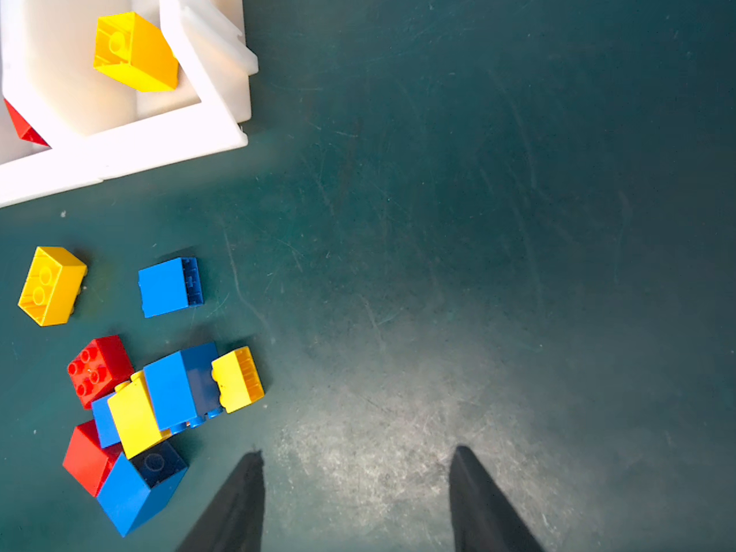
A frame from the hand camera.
Should someone behind the camera, looking the same way, grab the blue brick at pixel 171,289 with their right or left hand if they want to reach across their body?
A: left
B: right
B

Which way, left or right, should the view swing so the shot moves off the blue brick at pixel 171,289 and onto the yellow lego at pixel 52,287?
A: right
B: left
B

If this image were displayed mirrored, would the studded yellow brick at pixel 232,369 show up on the right or left half?
A: right
B: left
A

Which way in the image would the studded yellow brick at pixel 232,369 need to slide to cover the yellow lego at pixel 52,287, right or left?
A: left
B: right
A

